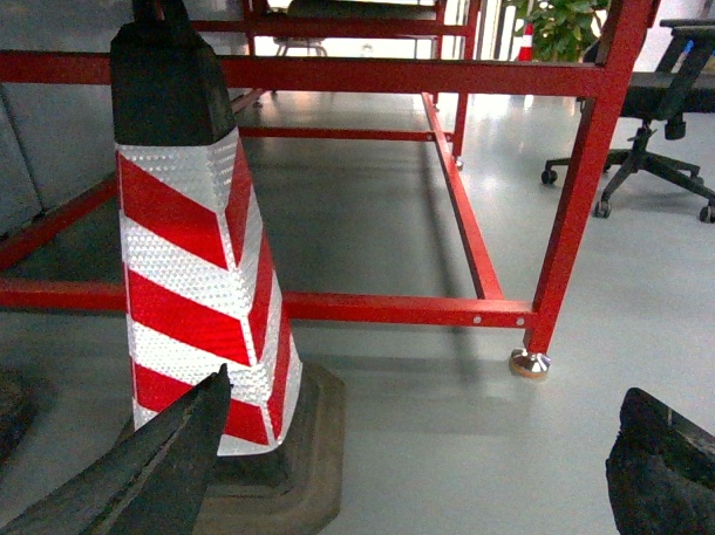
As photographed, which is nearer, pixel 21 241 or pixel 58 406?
pixel 58 406

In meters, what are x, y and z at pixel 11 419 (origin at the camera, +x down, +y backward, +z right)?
(0.241, -0.738, -0.547)

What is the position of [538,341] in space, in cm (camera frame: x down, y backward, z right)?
(14.1, -88.1, 34.4)

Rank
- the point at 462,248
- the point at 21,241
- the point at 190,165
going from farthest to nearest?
the point at 462,248
the point at 21,241
the point at 190,165

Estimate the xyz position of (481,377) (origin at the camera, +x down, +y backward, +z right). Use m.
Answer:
(0.215, -0.903, 0.241)

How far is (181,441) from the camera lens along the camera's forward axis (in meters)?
0.079

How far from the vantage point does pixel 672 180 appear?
1.662 meters

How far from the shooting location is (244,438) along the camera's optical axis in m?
0.615

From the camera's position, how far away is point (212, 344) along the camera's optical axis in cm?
55.7

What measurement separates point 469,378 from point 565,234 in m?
0.328

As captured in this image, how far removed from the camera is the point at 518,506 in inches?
26.54

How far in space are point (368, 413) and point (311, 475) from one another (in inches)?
6.74

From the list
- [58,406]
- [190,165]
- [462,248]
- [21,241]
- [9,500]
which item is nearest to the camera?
[190,165]

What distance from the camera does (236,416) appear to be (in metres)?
0.601

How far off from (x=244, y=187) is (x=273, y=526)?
0.445 metres

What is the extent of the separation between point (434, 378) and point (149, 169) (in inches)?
25.03

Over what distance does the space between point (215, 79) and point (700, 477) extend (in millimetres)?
511

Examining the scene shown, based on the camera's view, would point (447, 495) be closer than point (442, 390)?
Yes

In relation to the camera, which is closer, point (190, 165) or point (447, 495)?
point (190, 165)

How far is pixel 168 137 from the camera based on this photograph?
471mm

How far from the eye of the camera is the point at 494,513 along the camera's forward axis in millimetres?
665

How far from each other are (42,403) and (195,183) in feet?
2.019

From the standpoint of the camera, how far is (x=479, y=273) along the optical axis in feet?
3.169
